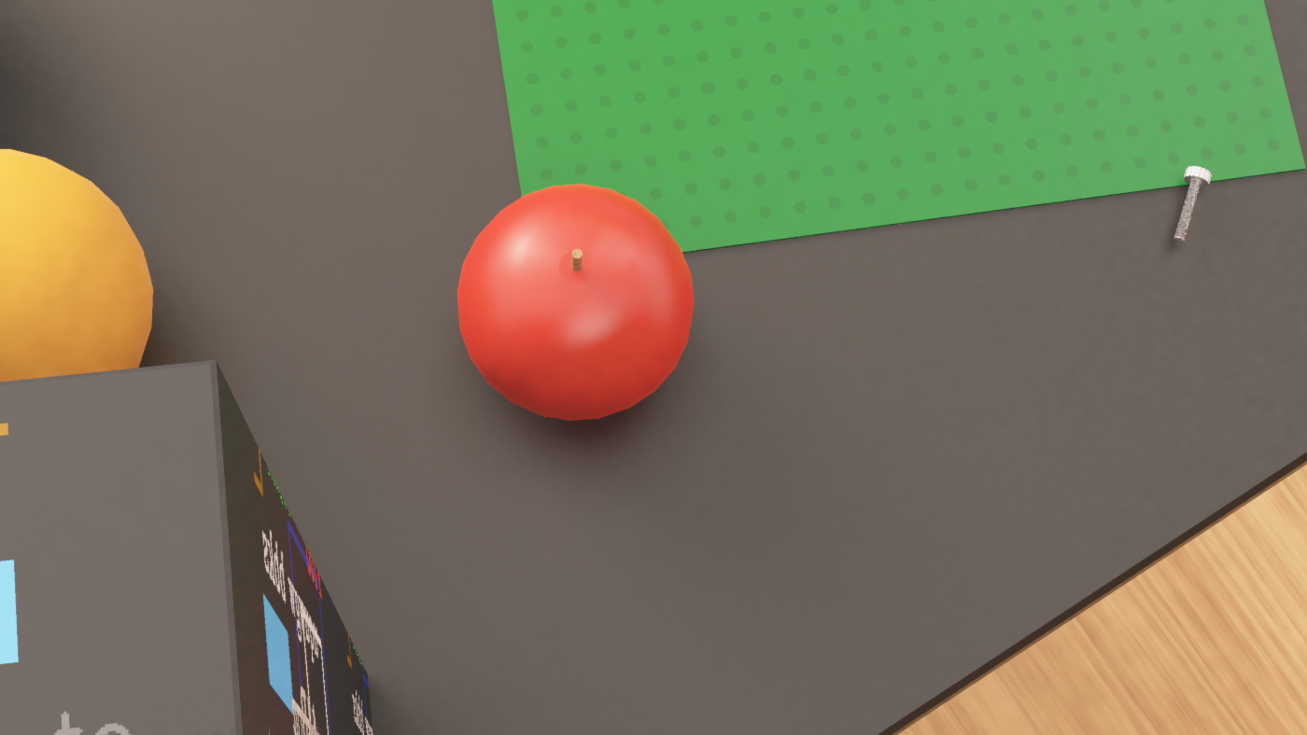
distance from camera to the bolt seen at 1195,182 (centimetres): 64.3
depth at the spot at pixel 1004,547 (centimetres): 61.7
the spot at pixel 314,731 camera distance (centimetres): 42.4
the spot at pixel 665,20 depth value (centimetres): 65.5
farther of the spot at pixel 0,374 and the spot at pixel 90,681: spot at pixel 0,374
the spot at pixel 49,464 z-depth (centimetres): 32.2
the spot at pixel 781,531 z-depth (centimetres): 61.5
